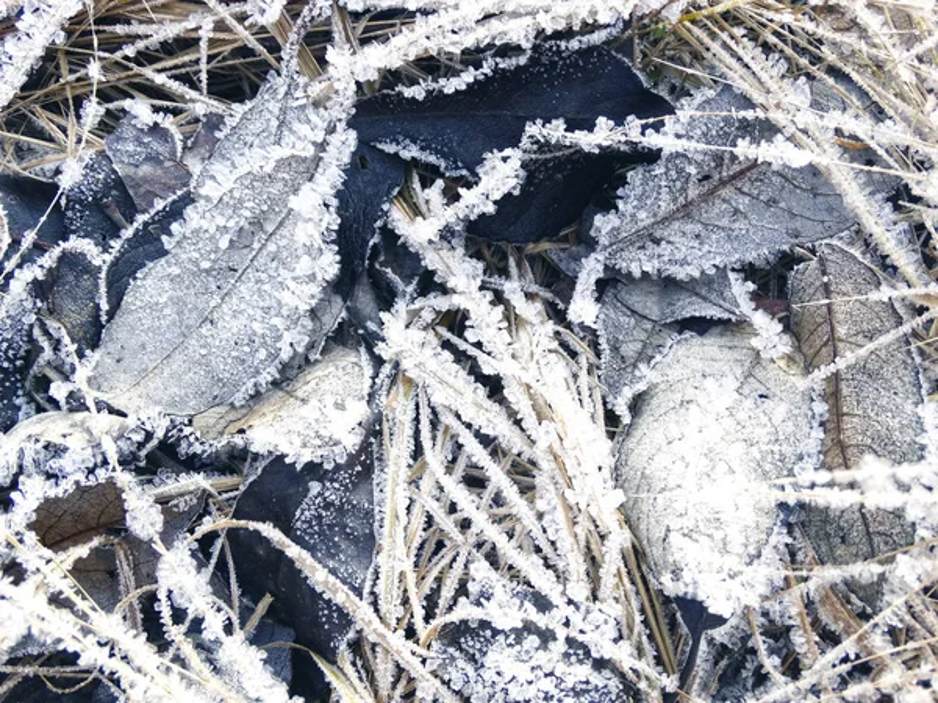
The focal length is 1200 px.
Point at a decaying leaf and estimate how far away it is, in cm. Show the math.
Pixel: (857, 397)
Endpoints: (841, 247), (876, 600)
Apparent span = √((876 − 841)² + (600 − 247)²) = 355 px
Actual span ≈ 8.0 cm
Distance = focal length × actual span ÷ apparent span = 1200 × 8.0 ÷ 355 = 27.0 cm
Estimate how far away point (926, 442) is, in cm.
26.2
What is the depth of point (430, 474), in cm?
27.7
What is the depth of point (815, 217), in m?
0.277
